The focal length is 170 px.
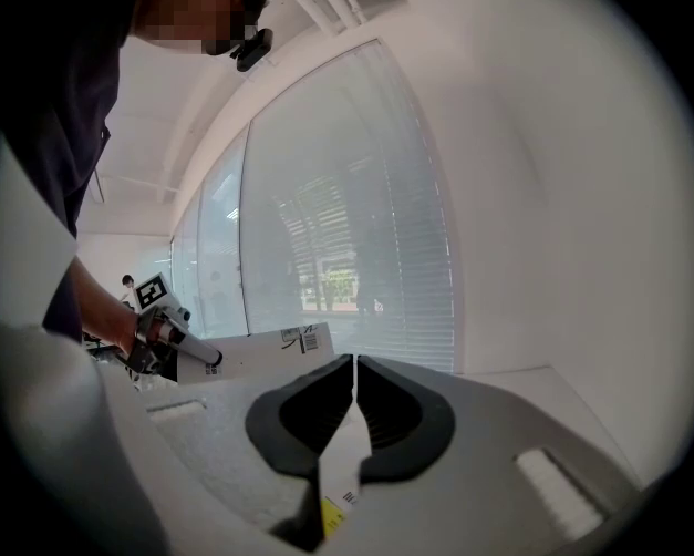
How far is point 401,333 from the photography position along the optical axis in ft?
1.524

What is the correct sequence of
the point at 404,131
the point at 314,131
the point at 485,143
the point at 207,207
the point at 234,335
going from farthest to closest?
the point at 207,207 > the point at 234,335 > the point at 314,131 > the point at 404,131 > the point at 485,143

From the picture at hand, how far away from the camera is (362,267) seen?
51.1cm

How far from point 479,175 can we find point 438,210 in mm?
154

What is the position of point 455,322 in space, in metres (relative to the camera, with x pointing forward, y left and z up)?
(0.390, -0.287, -0.120)

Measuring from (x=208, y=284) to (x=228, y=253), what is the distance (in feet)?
1.641

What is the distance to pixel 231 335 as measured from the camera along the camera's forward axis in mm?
993

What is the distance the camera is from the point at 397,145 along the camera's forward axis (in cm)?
42.5

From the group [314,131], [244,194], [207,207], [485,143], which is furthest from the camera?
[207,207]

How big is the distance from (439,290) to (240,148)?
4.766 ft

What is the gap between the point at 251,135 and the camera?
82.1 centimetres

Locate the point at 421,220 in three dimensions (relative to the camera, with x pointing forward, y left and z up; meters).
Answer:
(0.419, -0.202, 0.156)

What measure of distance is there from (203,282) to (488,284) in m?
1.892

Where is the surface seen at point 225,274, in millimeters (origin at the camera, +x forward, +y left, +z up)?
(977, 811, 24)

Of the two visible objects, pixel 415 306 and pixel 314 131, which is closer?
pixel 415 306

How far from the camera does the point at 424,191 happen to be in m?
0.406

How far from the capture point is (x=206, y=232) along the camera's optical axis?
46.31 inches

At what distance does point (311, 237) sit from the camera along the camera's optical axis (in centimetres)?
59.9

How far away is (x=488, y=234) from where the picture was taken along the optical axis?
13.23 inches

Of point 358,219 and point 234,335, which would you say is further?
point 234,335

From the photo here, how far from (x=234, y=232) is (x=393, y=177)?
943 millimetres

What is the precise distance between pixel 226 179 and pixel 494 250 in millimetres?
1562

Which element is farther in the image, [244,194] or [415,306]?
[244,194]
